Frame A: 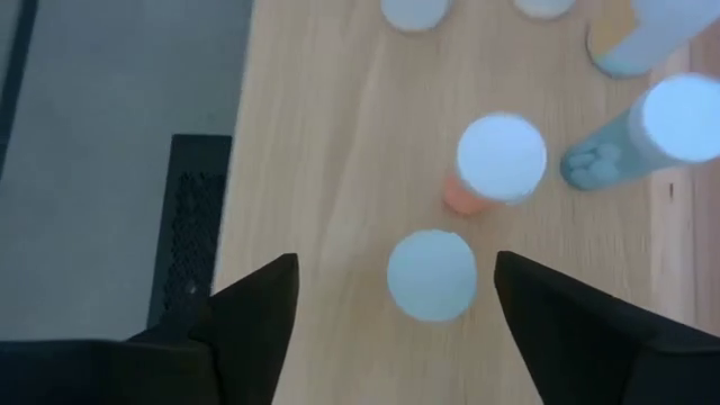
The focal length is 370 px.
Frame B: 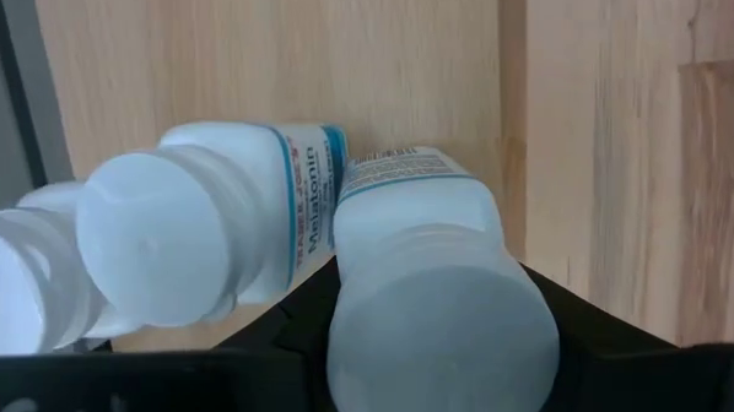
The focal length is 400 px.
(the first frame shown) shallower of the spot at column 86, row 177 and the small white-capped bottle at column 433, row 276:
The small white-capped bottle at column 433, row 276.
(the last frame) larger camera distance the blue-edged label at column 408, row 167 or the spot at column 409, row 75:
The spot at column 409, row 75.
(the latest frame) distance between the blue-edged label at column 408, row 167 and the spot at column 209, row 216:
0.05 m.
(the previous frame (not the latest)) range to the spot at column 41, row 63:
1.32 m.
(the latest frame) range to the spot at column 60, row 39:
0.18 m.
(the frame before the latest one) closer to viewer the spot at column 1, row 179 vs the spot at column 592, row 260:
The spot at column 592, row 260.
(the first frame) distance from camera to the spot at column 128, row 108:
1.25 m.
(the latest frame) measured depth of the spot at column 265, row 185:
0.10 m.
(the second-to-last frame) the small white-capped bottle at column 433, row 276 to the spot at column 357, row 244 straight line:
0.07 m.
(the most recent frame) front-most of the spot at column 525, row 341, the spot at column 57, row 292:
The spot at column 525, row 341.
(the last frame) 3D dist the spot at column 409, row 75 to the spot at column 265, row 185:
0.07 m.
